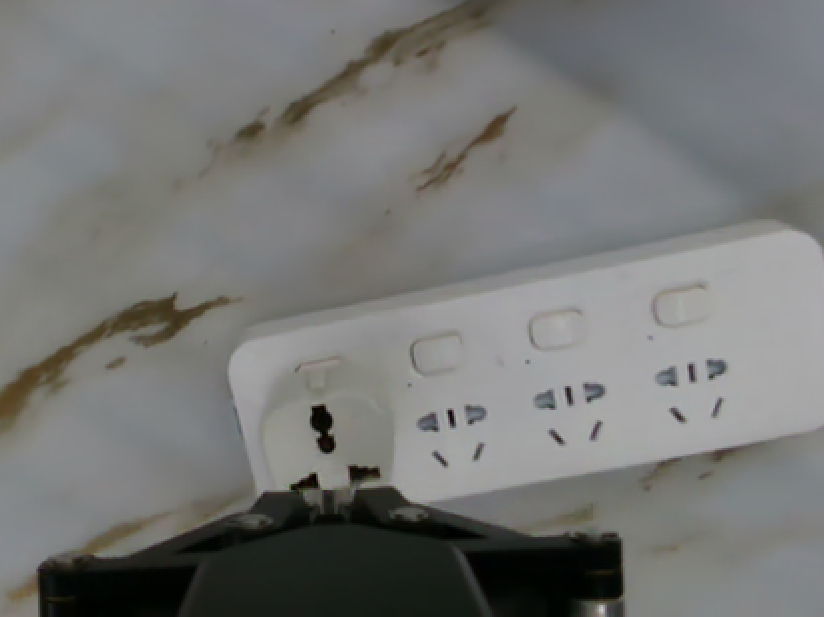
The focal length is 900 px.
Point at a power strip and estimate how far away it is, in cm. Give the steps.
Position in the image: (643, 355)
Endpoints: (517, 271), (558, 476)
Size in the image = √((558 − 517)² + (476 − 271)²) = 209 px
Physical size ≈ 7.6 cm
Distance = focal length × physical size ÷ size in the image = 900 × 7.6 ÷ 209 = 32.7 cm
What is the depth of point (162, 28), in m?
0.325
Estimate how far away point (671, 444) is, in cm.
32.1
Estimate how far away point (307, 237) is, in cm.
33.8
